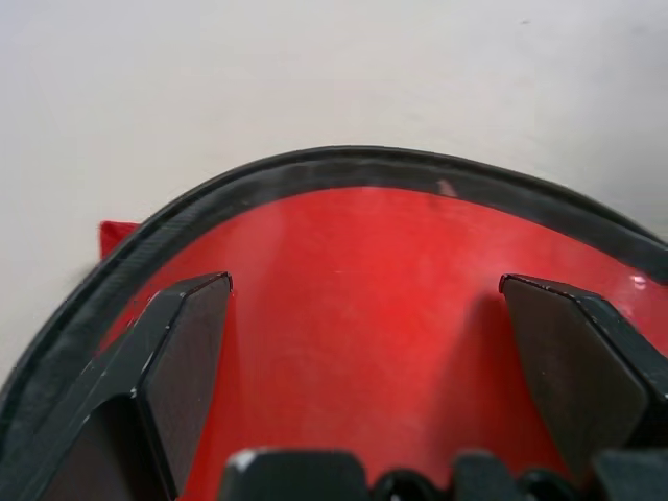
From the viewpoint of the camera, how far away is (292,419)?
96 mm

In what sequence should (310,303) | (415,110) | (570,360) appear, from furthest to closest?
(415,110), (310,303), (570,360)

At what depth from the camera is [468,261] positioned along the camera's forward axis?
11.4 cm

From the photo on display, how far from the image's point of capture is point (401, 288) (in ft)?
0.35

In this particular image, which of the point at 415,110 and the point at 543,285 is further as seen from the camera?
the point at 415,110

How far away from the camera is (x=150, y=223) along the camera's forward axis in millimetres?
117

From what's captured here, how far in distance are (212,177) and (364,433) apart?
9.7 cm

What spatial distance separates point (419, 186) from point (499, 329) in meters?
0.05

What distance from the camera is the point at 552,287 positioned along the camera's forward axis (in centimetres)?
8.3

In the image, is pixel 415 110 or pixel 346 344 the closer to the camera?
pixel 346 344

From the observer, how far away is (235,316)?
0.360 feet

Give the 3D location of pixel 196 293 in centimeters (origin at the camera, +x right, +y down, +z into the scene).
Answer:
(-2.6, 0.8, 7.8)

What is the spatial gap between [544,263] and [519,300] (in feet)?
0.08

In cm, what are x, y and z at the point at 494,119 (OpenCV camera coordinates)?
(6.1, -5.1, 15.5)

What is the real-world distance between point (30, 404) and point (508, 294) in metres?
0.11

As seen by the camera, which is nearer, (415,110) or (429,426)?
(429,426)

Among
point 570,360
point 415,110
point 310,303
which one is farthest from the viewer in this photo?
point 415,110

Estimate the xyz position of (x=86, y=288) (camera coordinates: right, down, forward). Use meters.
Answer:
(-0.065, 0.009, 0.106)

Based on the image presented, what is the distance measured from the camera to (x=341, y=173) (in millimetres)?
128

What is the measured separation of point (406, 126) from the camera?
0.15 metres

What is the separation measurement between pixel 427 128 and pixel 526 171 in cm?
3.9

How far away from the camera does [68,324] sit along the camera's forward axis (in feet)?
0.32
